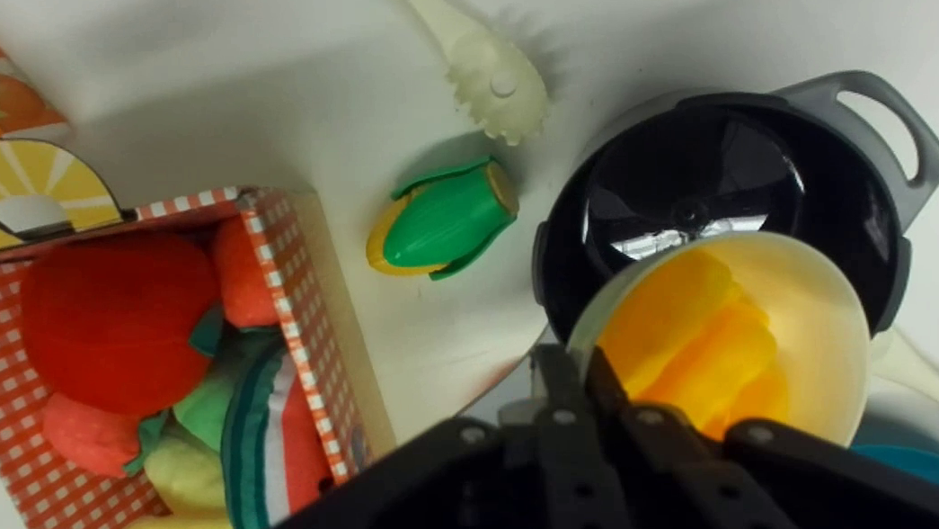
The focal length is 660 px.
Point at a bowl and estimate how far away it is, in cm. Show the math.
Location: (821, 339)
Endpoints: (573, 329), (868, 341)
Apparent size = √((868 − 573)² + (341 − 329)²) = 295 px
Physical size ≈ 8.4 cm
Distance from the camera = focal length × physical size ÷ apparent size = 660 × 8.4 ÷ 295 = 18.8 cm
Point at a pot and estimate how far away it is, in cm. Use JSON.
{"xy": [693, 172], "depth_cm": 28.8}
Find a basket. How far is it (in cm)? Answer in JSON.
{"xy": [306, 313], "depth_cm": 27.6}
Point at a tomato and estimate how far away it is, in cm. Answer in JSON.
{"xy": [113, 316], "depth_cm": 26.6}
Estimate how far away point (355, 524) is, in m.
0.10
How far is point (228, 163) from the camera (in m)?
0.34
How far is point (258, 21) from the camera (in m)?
0.31
